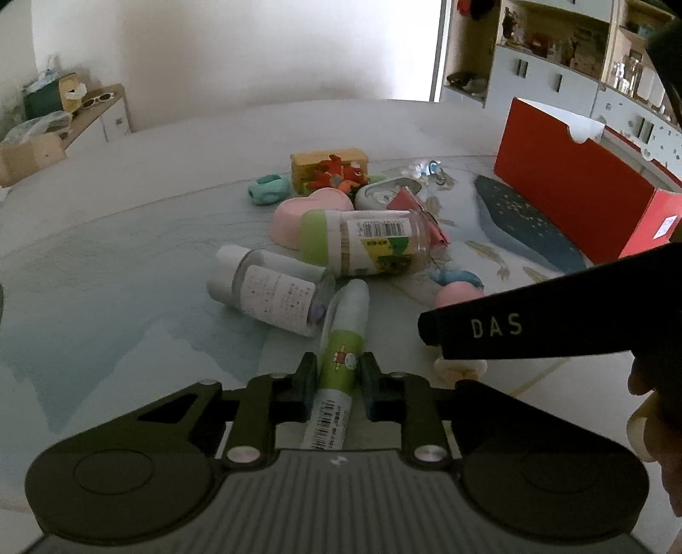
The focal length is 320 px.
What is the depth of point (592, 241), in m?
0.235
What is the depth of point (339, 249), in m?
0.176
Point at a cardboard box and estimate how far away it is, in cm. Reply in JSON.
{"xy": [557, 156], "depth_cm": 24.8}
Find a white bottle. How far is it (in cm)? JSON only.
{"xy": [287, 293], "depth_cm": 14.8}
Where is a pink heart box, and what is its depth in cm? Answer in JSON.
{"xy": [287, 216], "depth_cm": 21.6}
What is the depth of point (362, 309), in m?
0.168
